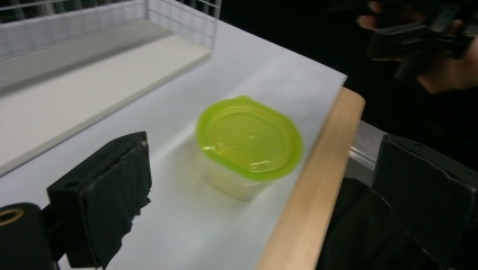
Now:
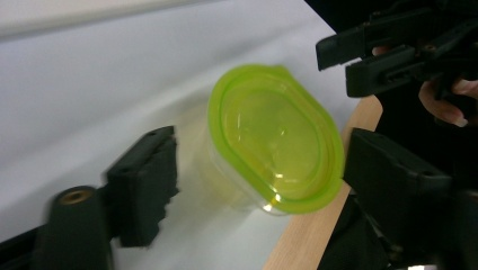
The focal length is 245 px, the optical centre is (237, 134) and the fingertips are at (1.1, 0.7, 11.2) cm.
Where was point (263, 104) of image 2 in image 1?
[232, 122]
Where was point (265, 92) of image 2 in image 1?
[234, 115]
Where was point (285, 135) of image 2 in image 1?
[255, 137]
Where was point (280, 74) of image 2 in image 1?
[243, 101]
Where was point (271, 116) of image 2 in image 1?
[239, 128]
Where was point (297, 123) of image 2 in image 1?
[261, 127]
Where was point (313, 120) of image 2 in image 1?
[274, 122]
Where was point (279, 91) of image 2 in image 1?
[244, 112]
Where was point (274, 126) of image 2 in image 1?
[246, 134]
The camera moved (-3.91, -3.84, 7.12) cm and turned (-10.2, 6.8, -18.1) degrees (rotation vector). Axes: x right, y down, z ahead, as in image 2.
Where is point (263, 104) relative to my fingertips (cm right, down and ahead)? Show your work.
Match in image 1: (232, 122)
Lens distortion: small
With the camera's turn undone = (232, 122) rotated by (10.2, -6.8, 18.1) degrees = (214, 72)
Parallax in x = 214 − 263 = -49 px
Pixels from centre = 214 − 237 = -23 px
Depth = (focal length × move right − pixels from centre × move ahead) ÷ parallax = (245 × (-3.91) − (-23) × 7.12) ÷ (-49) = (-957.95 − (-163.76)) ÷ (-49) = -794.19 ÷ (-49) = 16.2 cm
Right of the camera = (x − centre x) × depth ÷ focal length = (263 − 237) × 16.2 ÷ 245 = 1.7 cm
Down from the camera = (y − centre y) × depth ÷ focal length = (104 − 134) × 16.2 ÷ 245 = -2.0 cm
From the fingertips = (right, down, depth) − fingertips = (1.7, -2.0, 16.2) − (1.1, 0.7, 11.2) = (0.6, -2.7, 5.0) cm
Would closing now pinch that exact spot? no
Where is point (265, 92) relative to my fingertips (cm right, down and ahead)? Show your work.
Match in image 1: (234, 115)
Lens distortion: small
With the camera's turn undone = (234, 115) rotated by (10.2, -6.8, 18.1) degrees = (218, 66)
Parallax in x = 218 − 265 = -47 px
Pixels from centre = 218 − 237 = -19 px
Depth = (focal length × move right − pixels from centre × move ahead) ÷ parallax = (245 × (-3.91) − (-19) × 7.12) ÷ (-47) = (-957.95 − (-135.28)) ÷ (-47) = -822.67 ÷ (-47) = 17.5 cm
Right of the camera = (x − centre x) × depth ÷ focal length = (265 − 237) × 17.5 ÷ 245 = 2.0 cm
Down from the camera = (y − centre y) × depth ÷ focal length = (92 − 134) × 17.5 ÷ 245 = -3.0 cm
From the fingertips = (right, down, depth) − fingertips = (2.0, -3.0, 17.5) − (1.1, 0.7, 11.2) = (0.9, -3.7, 6.3) cm
Would closing now pinch that exact spot? no
